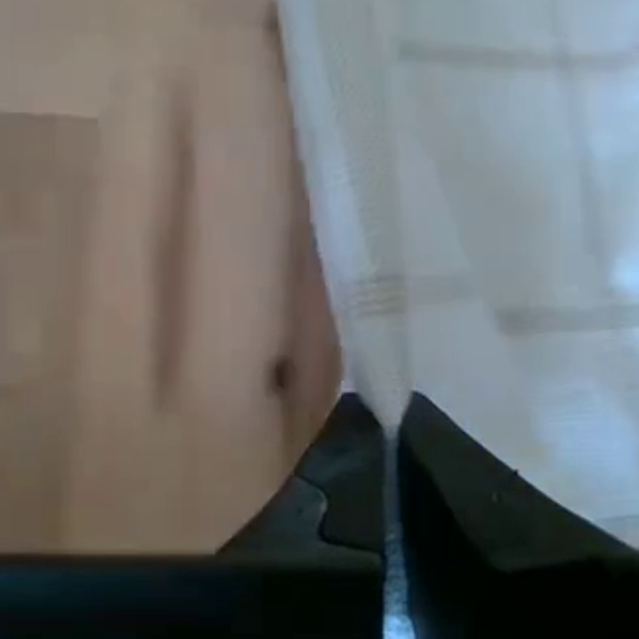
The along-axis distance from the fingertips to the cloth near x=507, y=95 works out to 3.9 in.
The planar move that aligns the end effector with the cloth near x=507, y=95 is 1.7 in right and 2.1 in up.
